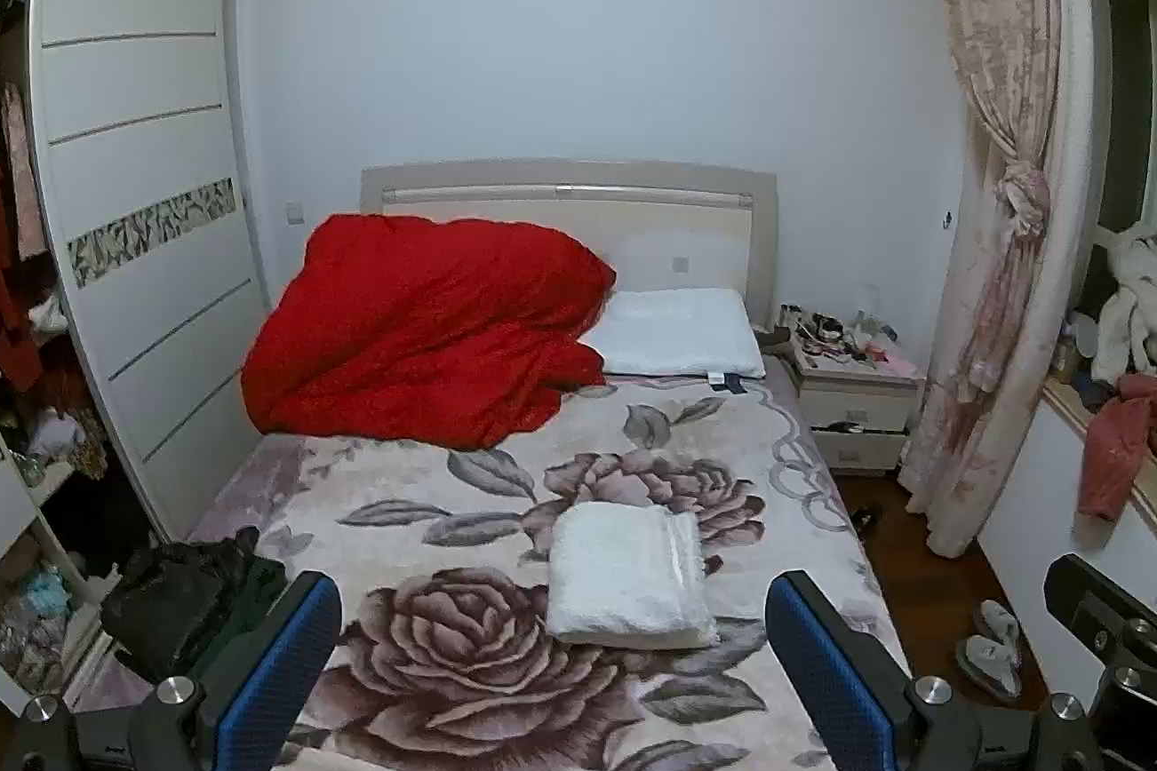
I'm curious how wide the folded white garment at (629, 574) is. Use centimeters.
26.0 centimeters
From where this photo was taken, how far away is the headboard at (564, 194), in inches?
65.8 inches
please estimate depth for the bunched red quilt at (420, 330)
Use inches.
51.4 inches
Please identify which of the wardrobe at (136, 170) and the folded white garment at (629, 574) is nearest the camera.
The folded white garment
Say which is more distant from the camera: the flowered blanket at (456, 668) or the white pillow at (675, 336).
The white pillow
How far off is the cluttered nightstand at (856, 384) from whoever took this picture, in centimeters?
162.4 centimeters
